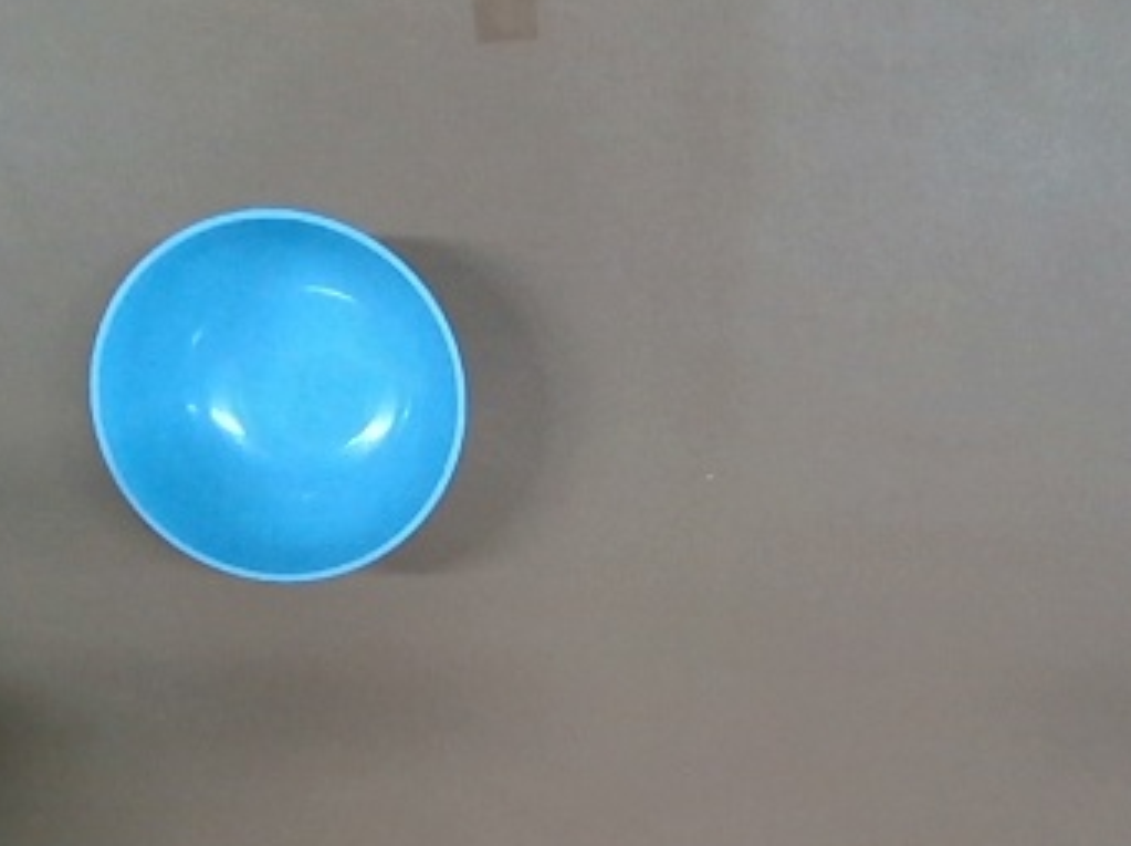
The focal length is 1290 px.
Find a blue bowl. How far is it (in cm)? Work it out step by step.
Location: (280, 396)
Endpoints: (91, 394), (465, 394)
Size in the image = 465 - 91 = 374 px
Physical size: about 13.5 cm
Distance = focal length * physical size / size in the image = 1290 * 13.5 / 374 = 46.6 cm
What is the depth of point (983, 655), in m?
0.548
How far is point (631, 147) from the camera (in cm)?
50.4
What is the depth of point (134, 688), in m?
0.542
